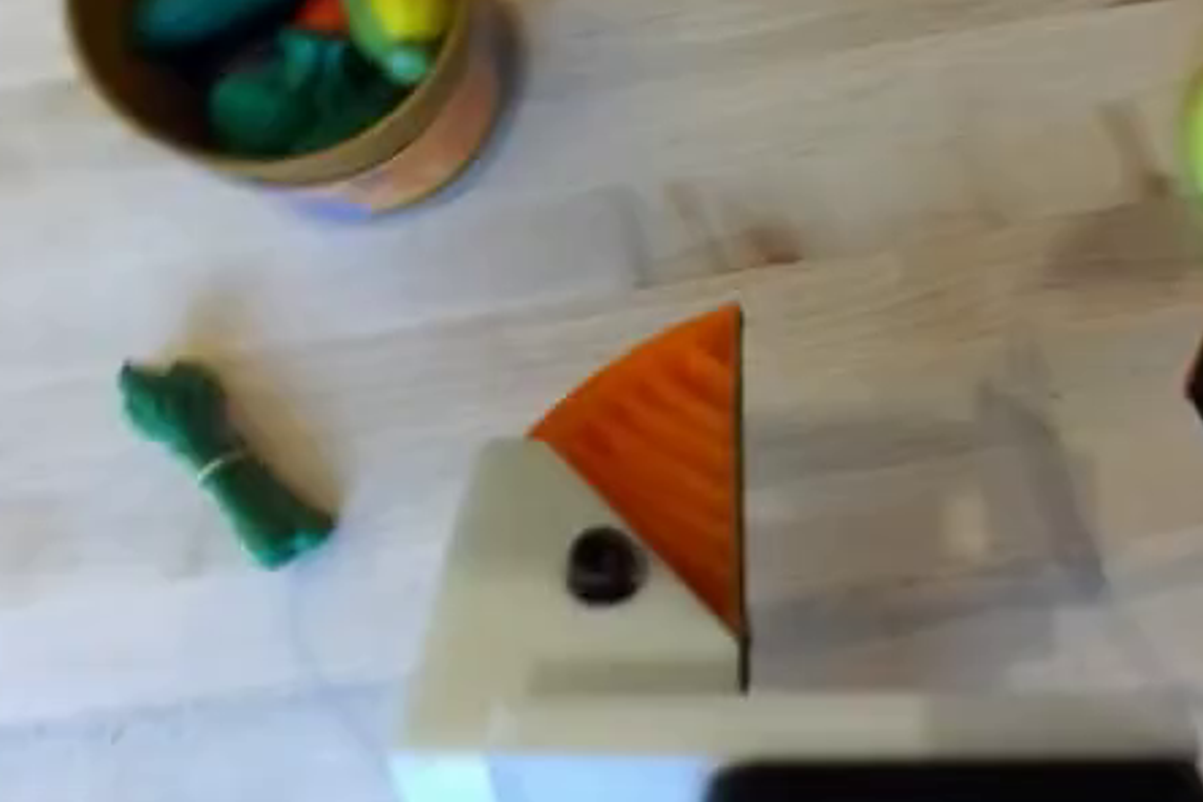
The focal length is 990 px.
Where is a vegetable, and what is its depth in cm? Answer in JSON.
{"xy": [218, 459], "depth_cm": 40.8}
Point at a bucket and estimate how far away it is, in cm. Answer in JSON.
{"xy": [280, 20], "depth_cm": 40.6}
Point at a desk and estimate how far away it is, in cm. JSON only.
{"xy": [903, 180], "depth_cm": 45.1}
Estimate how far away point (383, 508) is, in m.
0.412
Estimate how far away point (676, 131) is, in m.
0.458
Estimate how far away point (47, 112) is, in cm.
46.0
